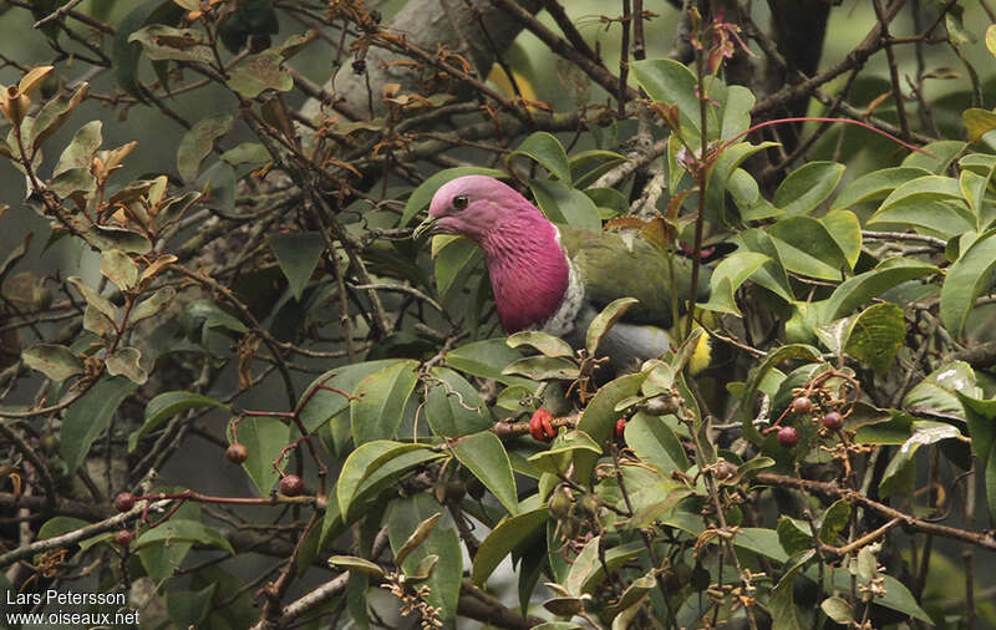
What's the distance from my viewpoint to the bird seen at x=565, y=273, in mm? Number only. 878
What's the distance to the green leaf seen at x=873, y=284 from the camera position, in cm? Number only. 71.9
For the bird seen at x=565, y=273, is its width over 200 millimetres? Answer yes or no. No
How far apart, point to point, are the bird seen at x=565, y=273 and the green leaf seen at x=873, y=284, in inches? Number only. 7.9
